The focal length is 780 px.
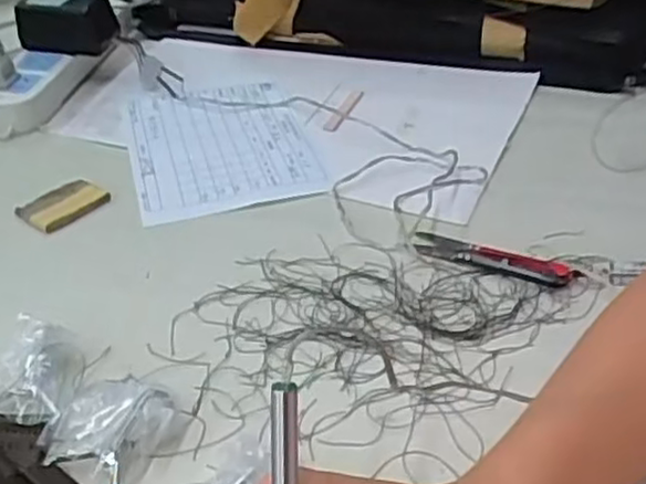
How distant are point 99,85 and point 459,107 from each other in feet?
1.077

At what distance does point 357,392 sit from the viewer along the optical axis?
40.6 centimetres

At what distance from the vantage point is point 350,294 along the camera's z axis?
0.469m

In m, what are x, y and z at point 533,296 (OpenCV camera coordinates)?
(0.124, 0.032, 0.458)

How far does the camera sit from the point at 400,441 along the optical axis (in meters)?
0.383

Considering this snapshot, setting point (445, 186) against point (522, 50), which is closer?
point (445, 186)

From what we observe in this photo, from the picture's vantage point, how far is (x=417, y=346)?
0.433 meters

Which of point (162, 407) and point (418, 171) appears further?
point (418, 171)

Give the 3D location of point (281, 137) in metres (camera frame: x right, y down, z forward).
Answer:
(-0.033, -0.083, 0.626)

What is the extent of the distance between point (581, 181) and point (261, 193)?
0.229 meters

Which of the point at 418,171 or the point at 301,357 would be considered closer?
the point at 301,357

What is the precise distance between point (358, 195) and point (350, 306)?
0.393 ft

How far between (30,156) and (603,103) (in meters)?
0.473

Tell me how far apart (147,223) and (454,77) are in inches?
12.64

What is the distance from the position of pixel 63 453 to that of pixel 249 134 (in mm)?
324

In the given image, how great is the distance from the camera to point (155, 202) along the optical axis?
0.565 meters

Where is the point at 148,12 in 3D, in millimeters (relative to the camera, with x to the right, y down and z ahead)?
(-179, -237, 814)

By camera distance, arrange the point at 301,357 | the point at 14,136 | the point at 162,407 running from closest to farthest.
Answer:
the point at 162,407 → the point at 301,357 → the point at 14,136

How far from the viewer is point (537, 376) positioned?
40.7 cm

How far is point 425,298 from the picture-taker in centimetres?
46.6

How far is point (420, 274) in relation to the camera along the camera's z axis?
48.2cm

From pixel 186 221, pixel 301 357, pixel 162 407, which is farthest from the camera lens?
pixel 186 221

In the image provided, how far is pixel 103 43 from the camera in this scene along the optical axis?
2.383 feet
